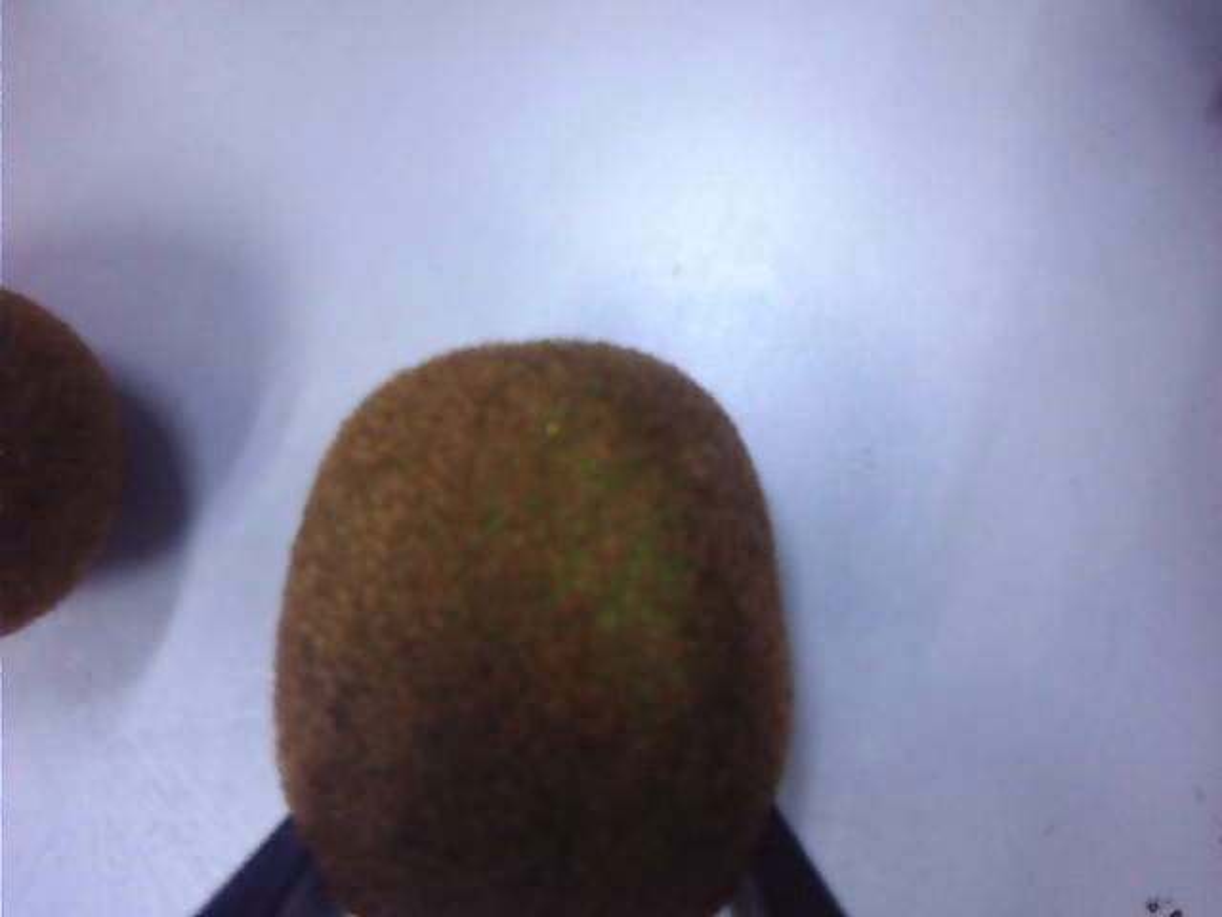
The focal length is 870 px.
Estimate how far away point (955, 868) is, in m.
0.12
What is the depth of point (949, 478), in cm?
12.9
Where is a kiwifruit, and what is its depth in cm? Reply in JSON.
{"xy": [531, 658], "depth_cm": 8.2}
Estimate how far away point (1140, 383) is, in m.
0.13
